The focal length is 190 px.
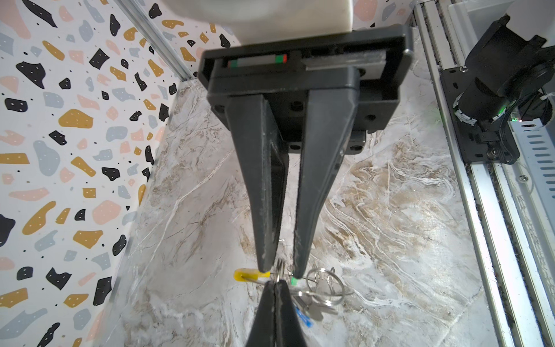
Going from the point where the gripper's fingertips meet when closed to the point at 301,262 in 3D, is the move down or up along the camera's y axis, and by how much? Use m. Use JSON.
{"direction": "up", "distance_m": 0.017}

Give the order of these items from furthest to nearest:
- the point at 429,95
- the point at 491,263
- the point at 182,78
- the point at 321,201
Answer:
the point at 182,78 → the point at 429,95 → the point at 491,263 → the point at 321,201

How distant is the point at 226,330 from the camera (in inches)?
14.18

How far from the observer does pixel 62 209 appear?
1.343 ft

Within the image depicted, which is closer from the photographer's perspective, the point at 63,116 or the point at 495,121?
the point at 495,121

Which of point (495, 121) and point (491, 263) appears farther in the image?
point (495, 121)

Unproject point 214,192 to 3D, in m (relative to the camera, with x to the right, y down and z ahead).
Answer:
(-0.146, 0.022, 0.478)

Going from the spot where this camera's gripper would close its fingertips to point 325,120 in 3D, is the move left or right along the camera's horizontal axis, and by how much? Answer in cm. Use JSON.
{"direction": "right", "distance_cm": 2.3}

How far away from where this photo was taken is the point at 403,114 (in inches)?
15.95

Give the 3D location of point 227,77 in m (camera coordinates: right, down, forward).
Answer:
(-0.023, -0.049, 0.097)

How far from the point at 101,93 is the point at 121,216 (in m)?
0.295

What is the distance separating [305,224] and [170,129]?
0.652m

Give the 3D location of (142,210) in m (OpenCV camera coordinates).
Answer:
(-0.362, 0.070, 0.534)

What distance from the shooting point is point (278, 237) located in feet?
0.363

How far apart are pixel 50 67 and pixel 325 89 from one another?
606mm

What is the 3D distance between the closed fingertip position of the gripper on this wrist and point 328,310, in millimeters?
284

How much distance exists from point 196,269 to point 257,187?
40.5cm

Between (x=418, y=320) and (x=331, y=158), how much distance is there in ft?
1.127

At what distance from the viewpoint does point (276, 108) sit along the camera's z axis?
101 mm

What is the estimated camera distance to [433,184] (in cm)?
34.3

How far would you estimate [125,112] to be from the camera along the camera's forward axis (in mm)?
536

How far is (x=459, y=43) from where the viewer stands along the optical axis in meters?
0.422

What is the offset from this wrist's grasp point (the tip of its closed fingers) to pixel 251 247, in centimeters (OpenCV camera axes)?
(-4.6, 7.4, 30.8)

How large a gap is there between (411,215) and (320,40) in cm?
35.0

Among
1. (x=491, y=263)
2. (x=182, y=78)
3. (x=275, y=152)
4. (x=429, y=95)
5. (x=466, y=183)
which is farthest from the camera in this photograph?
(x=182, y=78)

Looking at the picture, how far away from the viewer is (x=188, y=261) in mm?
433
